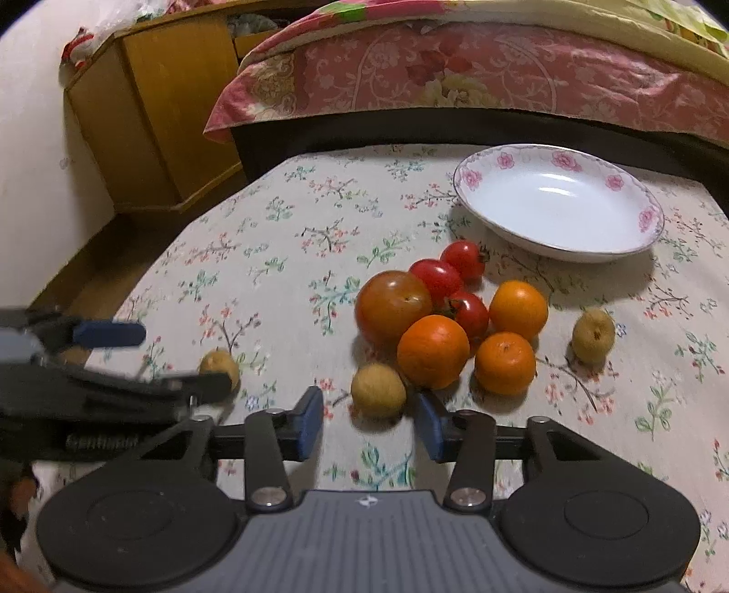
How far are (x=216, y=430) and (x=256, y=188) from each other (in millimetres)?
360

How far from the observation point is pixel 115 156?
70.5 cm

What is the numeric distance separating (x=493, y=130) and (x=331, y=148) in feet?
0.711

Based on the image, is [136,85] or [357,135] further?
[136,85]

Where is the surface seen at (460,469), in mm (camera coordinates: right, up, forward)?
(20, -33, 67)

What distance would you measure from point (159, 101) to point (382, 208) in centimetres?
71.2

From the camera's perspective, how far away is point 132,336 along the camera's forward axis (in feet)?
0.599

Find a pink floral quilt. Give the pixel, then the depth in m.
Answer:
(456, 73), 0.301 m

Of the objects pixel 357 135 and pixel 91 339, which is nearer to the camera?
pixel 91 339

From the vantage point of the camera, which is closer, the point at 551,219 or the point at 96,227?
the point at 551,219

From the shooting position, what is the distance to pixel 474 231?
25.0 cm

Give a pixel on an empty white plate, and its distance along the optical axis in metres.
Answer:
(559, 201), 0.249 metres

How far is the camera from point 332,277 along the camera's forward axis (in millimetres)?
241

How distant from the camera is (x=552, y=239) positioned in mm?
219

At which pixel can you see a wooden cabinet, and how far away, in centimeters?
(155,110), 57.0 centimeters

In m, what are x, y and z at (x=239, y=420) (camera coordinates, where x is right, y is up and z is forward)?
(-0.073, -0.058, 0.174)

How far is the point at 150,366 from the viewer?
21.0 centimetres

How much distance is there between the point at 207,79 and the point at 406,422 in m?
0.941

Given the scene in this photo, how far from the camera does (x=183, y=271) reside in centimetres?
28.5

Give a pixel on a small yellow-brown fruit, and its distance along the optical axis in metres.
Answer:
(378,390), 0.153 metres

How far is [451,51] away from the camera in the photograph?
289 mm

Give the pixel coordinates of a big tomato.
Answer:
[393,304]
